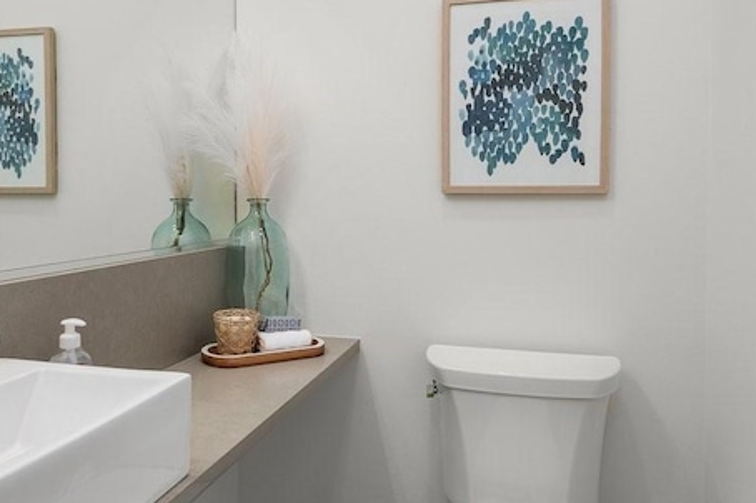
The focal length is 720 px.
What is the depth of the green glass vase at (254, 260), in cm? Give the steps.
Opposite edges: (264, 200), (264, 321)
Actual size: about 31.4 cm
Size in the image = 321 - 200 = 121 px
Depth = focal length * actual size / size in the image = 720 * 31.4 / 121 = 186.8 cm
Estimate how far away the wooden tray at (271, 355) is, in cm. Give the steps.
Opposite edges: (200, 358), (326, 346)
Actual size: about 29.1 cm
Size in the image = sqrt((326 - 200)^2 + (358 - 346)^2) = 127 px
Depth = focal length * actual size / size in the image = 720 * 29.1 / 127 = 165.0 cm
